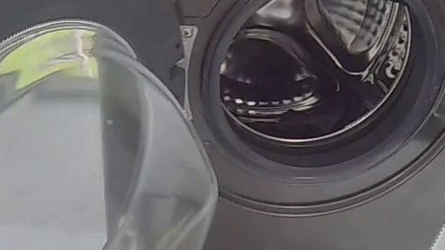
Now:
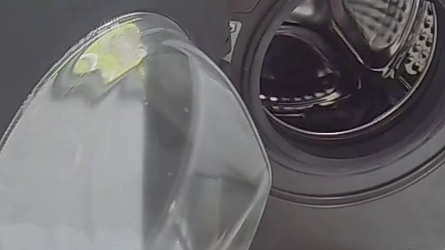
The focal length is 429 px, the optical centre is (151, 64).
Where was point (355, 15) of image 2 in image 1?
[331, 17]
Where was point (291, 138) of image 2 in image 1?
[258, 145]
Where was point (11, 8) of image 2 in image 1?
out of view
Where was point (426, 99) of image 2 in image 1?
[400, 104]
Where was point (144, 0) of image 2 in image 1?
[68, 7]
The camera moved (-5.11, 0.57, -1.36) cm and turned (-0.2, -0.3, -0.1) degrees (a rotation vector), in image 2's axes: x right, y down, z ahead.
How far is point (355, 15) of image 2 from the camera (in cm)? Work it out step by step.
Same point in image 1: (331, 17)
Lens distortion: too large to triangulate
Depth by eye ≈ 79.1 cm
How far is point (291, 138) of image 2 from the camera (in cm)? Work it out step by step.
Same point in image 1: (258, 145)
Lens distortion: too large to triangulate
Depth by eye ≈ 64.6 cm
